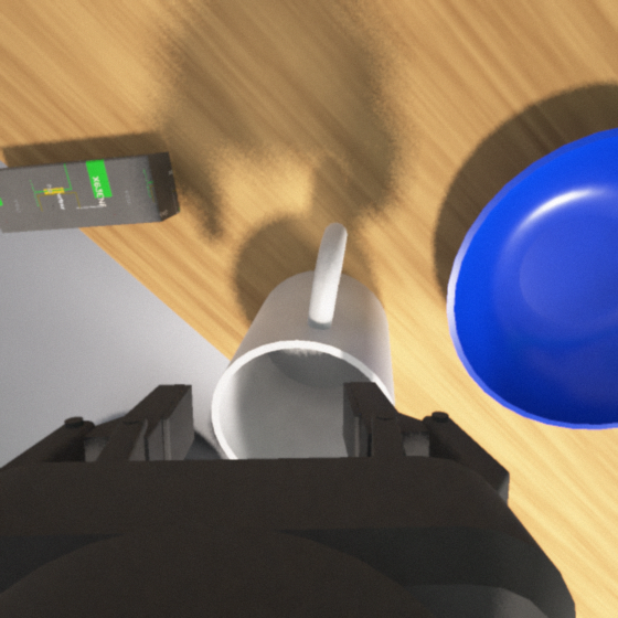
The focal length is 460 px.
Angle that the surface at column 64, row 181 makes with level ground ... 0°
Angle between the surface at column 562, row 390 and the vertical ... 37°
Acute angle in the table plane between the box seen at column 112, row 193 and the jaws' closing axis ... 6°
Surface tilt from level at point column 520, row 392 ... 62°
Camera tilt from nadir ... 24°
